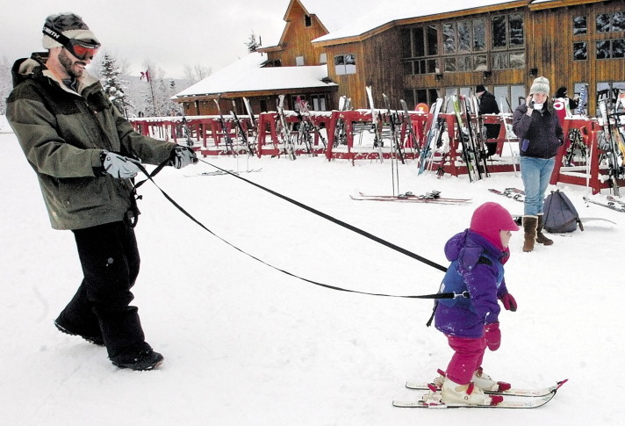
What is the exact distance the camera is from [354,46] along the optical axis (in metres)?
27.2

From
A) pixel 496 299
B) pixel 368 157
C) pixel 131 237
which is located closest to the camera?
pixel 496 299

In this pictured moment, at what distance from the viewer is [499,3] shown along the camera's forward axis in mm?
22859

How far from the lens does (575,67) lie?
2195 cm

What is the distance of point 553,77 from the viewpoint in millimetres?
22516

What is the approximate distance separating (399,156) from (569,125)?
4.81 metres

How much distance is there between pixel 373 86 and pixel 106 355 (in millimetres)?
25448

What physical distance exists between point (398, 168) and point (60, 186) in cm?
983

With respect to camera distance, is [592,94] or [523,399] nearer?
[523,399]

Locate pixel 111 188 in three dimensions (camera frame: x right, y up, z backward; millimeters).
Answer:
(-1183, 144, -3109)

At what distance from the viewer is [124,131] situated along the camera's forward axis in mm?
3494

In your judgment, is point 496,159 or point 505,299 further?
point 496,159

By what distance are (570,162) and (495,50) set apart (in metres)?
16.1

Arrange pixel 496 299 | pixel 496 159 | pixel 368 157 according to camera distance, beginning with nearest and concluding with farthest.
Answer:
1. pixel 496 299
2. pixel 496 159
3. pixel 368 157

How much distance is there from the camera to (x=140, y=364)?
3264 millimetres

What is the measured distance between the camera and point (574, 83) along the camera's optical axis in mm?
22125

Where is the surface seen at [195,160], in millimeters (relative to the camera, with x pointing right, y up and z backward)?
(-726, 326, -3281)

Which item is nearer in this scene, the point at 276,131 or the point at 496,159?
the point at 496,159

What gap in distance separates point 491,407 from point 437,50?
26.1 meters

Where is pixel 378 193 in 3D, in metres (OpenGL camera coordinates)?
(1.18, 0.34, -9.39)

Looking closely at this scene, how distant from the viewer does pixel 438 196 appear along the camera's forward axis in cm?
838

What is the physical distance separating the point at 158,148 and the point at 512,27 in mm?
23977

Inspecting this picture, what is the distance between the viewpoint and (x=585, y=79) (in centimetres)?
2189
